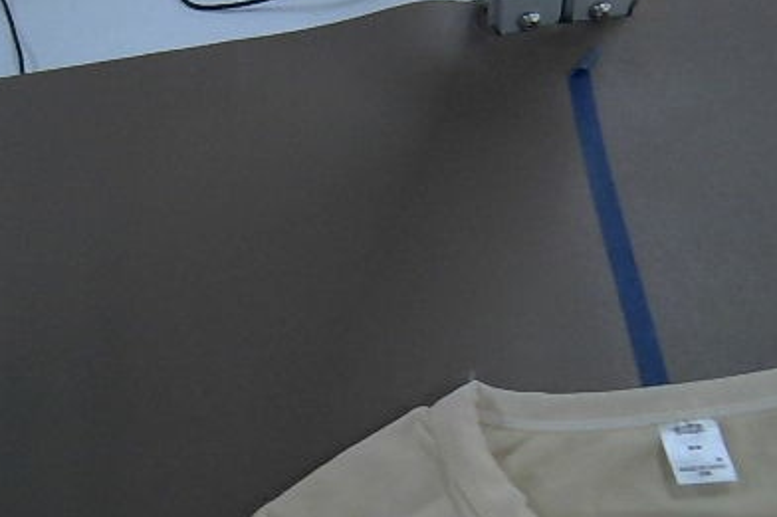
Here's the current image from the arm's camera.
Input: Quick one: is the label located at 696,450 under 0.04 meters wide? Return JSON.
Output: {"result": true}
